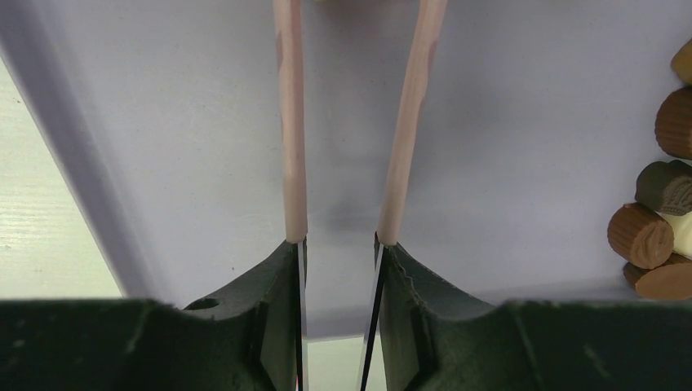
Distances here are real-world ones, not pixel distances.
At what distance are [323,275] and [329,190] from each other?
49 millimetres

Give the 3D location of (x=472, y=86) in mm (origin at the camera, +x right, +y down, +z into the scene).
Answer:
(51, -44, 140)

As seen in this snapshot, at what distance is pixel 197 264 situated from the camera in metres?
0.171

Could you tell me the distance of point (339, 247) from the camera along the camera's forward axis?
6.80 inches

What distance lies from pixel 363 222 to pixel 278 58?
0.081 meters

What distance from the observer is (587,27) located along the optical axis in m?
0.132

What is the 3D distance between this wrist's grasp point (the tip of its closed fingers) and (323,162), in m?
0.032

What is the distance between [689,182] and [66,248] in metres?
0.282

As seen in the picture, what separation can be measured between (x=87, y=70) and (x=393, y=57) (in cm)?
11.2

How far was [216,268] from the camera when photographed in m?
0.173

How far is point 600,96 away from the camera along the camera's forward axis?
14.6cm

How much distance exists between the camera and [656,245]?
16.8 centimetres

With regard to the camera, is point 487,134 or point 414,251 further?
point 414,251

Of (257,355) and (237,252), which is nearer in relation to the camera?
(257,355)

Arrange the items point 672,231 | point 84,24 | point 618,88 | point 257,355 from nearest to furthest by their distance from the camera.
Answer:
point 257,355
point 84,24
point 618,88
point 672,231

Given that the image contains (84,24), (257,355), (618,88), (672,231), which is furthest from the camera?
(672,231)

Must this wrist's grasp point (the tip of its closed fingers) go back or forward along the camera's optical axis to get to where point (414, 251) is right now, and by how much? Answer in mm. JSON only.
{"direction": "forward", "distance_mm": 28}

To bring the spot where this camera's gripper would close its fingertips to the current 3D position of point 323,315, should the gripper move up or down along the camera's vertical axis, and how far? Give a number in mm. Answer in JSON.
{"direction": "down", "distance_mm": 49}

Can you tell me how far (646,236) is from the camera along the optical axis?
16.7cm

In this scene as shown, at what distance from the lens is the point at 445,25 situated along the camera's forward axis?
12.8 cm

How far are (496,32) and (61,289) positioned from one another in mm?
229

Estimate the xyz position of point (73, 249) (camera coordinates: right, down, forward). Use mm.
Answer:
(-126, 25, 163)

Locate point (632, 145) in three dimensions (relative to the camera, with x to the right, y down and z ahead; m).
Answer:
(0.131, -0.023, 0.158)

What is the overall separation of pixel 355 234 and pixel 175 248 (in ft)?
0.279

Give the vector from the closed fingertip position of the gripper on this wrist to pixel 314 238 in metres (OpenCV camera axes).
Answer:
(-0.013, 0.003, 0.019)

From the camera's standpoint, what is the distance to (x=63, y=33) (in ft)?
0.395

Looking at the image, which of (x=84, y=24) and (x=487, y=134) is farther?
(x=487, y=134)
